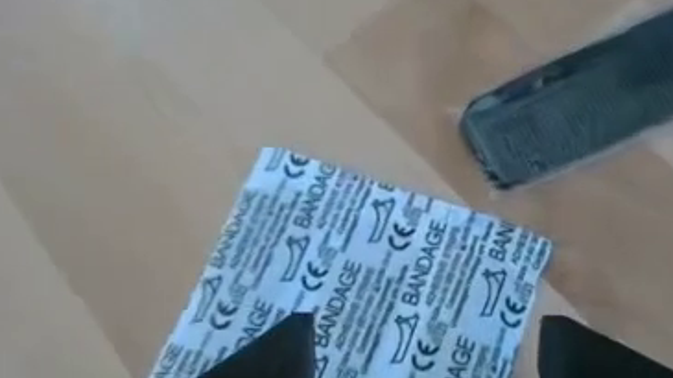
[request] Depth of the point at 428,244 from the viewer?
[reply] about 15.2 cm
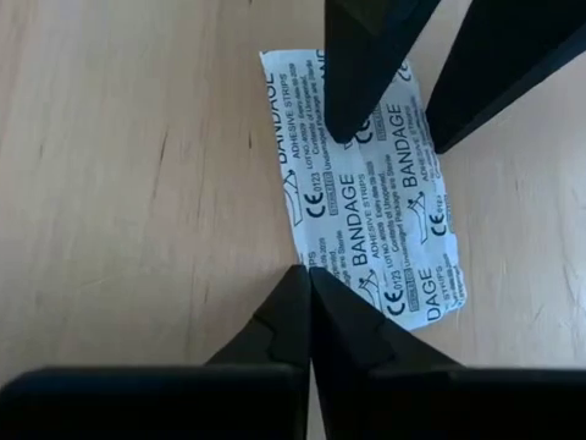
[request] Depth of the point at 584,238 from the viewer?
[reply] about 14.9 cm
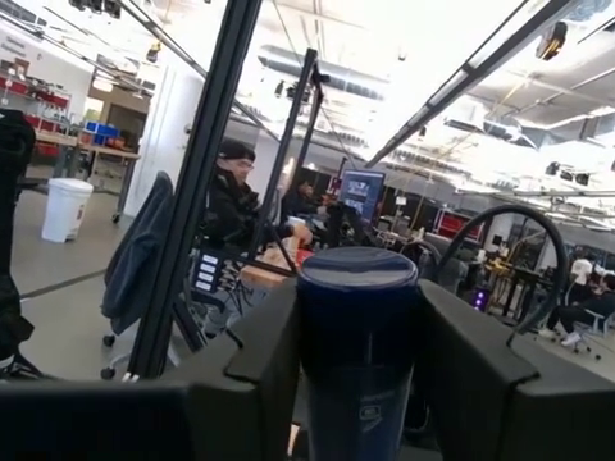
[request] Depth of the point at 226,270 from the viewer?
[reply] about 197.4 cm
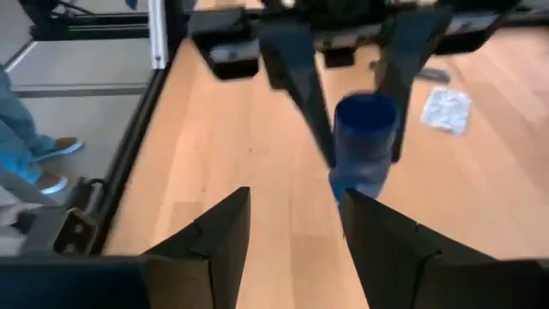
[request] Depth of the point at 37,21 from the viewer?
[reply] about 52.1 cm
